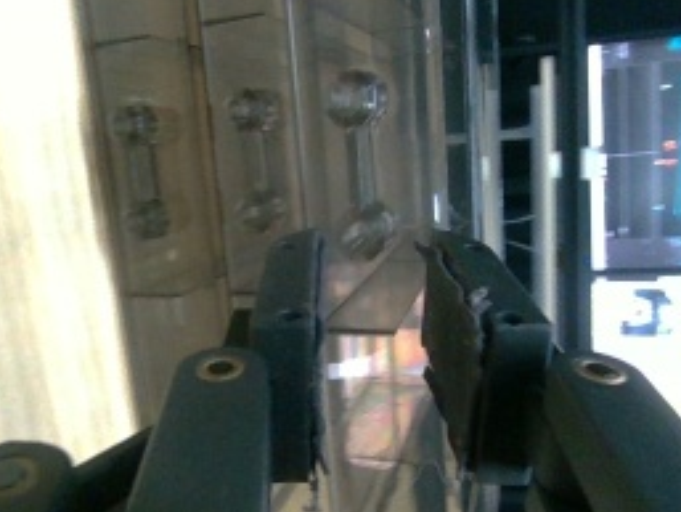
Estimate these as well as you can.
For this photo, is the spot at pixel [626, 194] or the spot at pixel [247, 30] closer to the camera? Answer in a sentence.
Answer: Comparing the spot at pixel [626, 194] with the spot at pixel [247, 30], the nearer to the camera is the spot at pixel [247, 30].
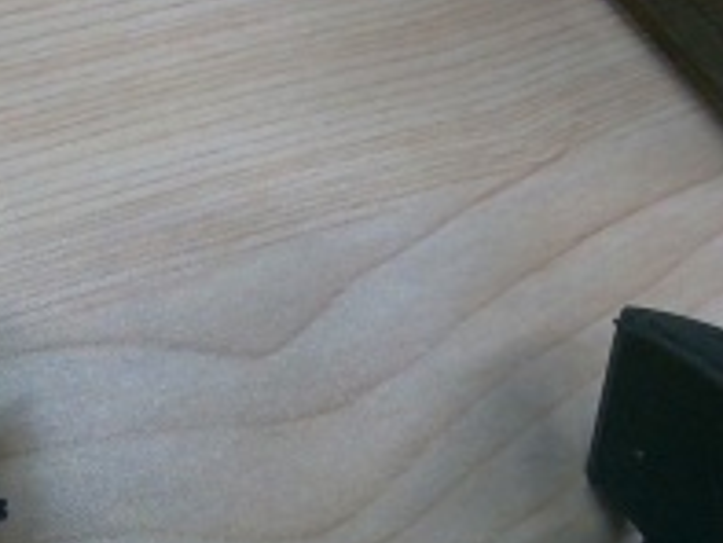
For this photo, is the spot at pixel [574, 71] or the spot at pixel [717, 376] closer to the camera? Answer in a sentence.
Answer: Comparing the spot at pixel [574, 71] with the spot at pixel [717, 376], the nearer to the camera is the spot at pixel [717, 376].
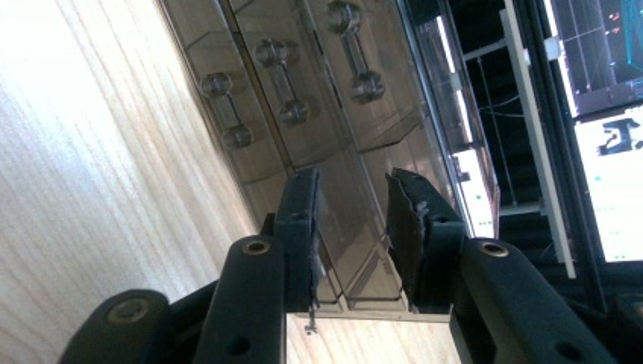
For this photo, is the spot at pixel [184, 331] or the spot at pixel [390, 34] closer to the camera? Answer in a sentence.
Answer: Comparing the spot at pixel [184, 331] with the spot at pixel [390, 34], the nearer to the camera is the spot at pixel [184, 331].
